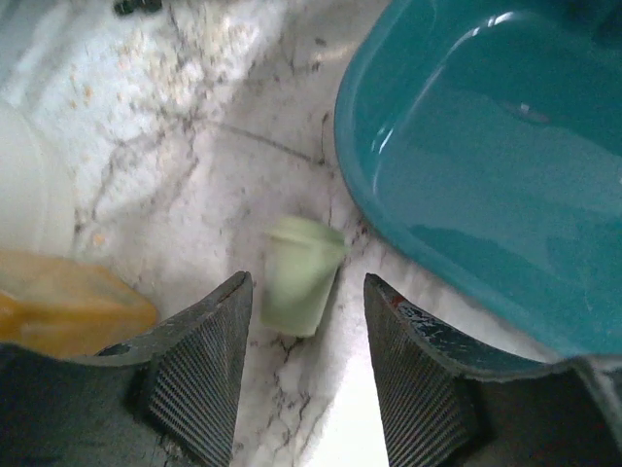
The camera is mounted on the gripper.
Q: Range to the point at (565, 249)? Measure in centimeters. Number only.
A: 15.6
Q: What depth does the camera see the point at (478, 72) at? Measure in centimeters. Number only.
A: 17.7
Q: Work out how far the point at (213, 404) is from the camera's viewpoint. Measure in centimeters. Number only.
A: 9.2
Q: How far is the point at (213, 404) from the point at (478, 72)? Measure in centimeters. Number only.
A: 17.7
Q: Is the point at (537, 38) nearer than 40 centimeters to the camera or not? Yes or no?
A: yes
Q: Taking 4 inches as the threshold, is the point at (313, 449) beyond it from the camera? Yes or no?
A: yes
